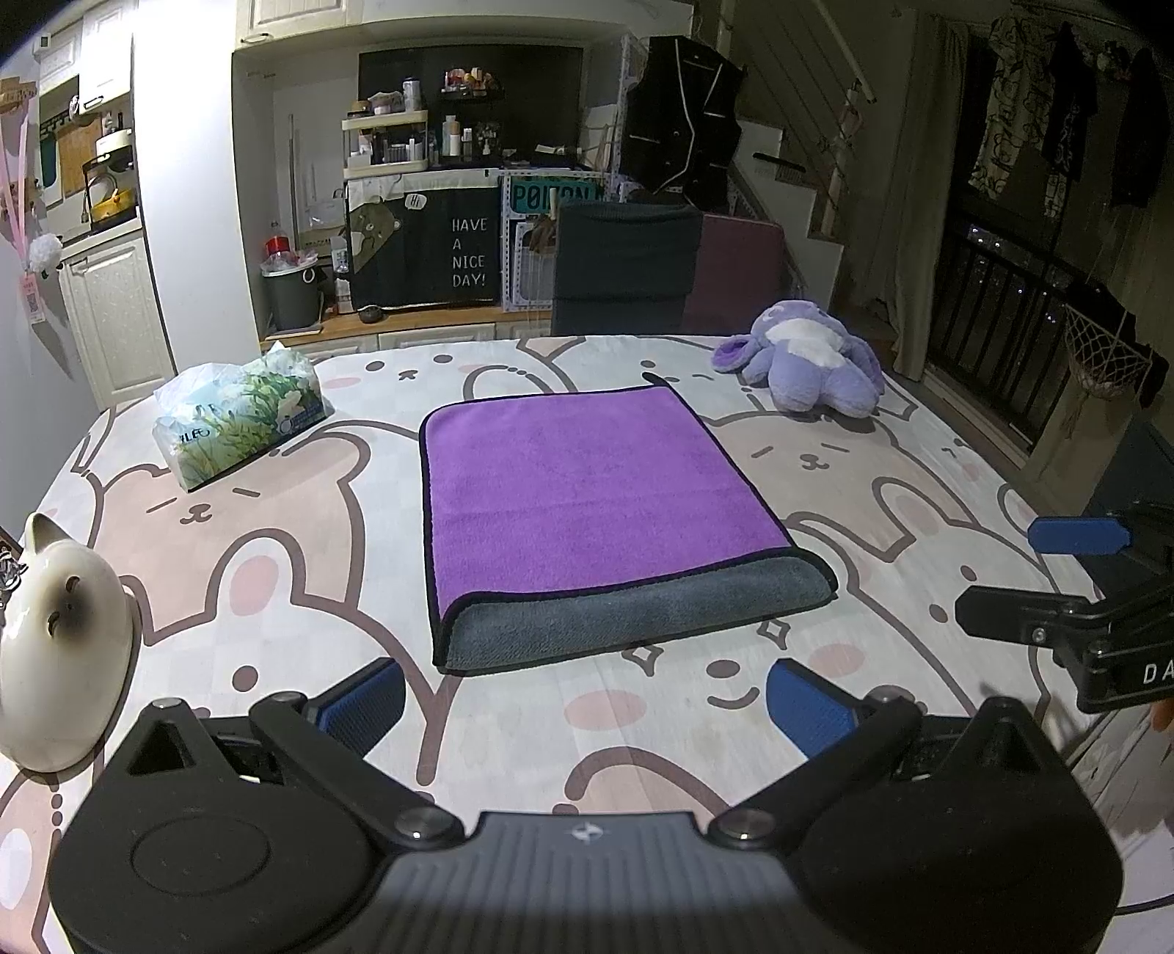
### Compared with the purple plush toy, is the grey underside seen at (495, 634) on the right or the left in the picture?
left

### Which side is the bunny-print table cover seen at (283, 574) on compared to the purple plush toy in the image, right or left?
left

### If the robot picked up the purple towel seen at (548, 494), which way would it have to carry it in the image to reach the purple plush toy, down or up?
up

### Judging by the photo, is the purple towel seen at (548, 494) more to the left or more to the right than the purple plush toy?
left

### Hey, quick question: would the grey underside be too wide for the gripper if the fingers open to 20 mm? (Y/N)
Y

